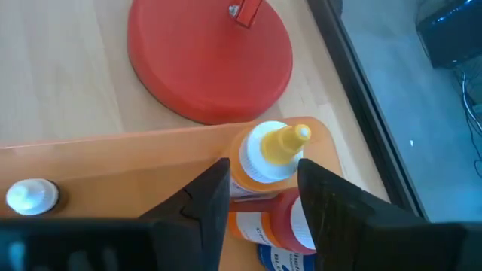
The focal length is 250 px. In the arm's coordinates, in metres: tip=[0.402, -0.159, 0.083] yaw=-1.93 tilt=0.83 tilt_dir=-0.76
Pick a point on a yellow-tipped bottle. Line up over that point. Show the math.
Yellow-tipped bottle: pixel (265, 159)
Spot straight below the gripper: (265, 176)
Error right in the picture ≈ -0.002 m
Error up in the picture ≈ 0.007 m
Picture right, in the arm's axes = (cos(yaw), sin(yaw)) = (cos(-1.93), sin(-1.93)) = (-0.352, -0.936)
Picture up, in the arm's axes = (-sin(yaw), cos(yaw)) = (0.936, -0.352)
Move = error right × picture right + error up × picture up = -0.002 × (-0.352, -0.936) + 0.007 × (0.936, -0.352) = (0.007, -0.001) m
Target = tip + move = (0.402, -0.159) + (0.007, -0.001) = (0.409, -0.160) m
Length of the move = √(0.007² + (-0.001)²) = 0.007 m
Lined up already (within 0.02 m)? 0.007 < 0.02, so yes
